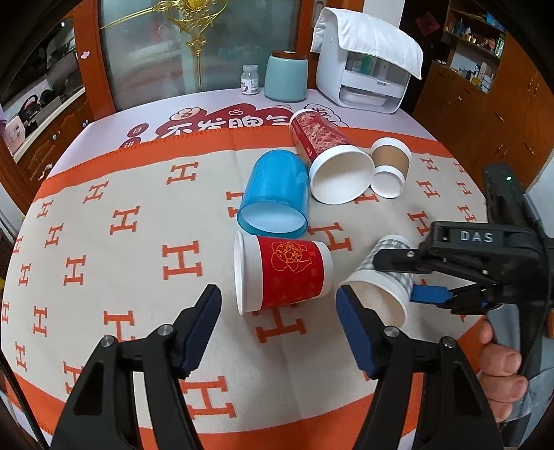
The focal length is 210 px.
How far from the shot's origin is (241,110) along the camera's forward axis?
430 mm

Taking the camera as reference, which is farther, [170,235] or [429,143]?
[429,143]

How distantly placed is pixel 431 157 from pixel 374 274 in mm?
467

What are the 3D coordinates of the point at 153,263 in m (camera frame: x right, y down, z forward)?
(-0.139, 0.032, 0.213)

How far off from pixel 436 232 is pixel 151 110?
0.653 meters

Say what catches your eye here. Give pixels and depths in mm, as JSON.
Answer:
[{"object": "blue plastic cup", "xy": [275, 197], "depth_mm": 199}, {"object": "brown-sleeved cup", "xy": [389, 166], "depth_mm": 261}, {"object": "teal jar", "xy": [285, 78], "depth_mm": 415}, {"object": "white appliance", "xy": [367, 62], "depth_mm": 389}, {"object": "tall red patterned cup", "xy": [329, 159], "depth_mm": 222}, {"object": "small bottle", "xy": [250, 80], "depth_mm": 457}]

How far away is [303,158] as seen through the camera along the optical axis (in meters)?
0.277

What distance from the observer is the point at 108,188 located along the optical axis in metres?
0.271

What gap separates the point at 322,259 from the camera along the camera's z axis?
0.173 meters

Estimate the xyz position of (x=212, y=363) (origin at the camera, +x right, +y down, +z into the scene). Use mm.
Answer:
(-58, 118, 164)

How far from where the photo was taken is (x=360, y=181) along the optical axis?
264mm

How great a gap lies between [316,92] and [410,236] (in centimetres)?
53.1

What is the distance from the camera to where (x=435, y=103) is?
1.279m

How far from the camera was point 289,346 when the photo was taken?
0.591 ft

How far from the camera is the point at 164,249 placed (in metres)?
0.224

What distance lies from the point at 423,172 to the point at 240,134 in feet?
1.273

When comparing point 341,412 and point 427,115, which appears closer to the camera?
point 341,412

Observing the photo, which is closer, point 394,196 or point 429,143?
point 394,196
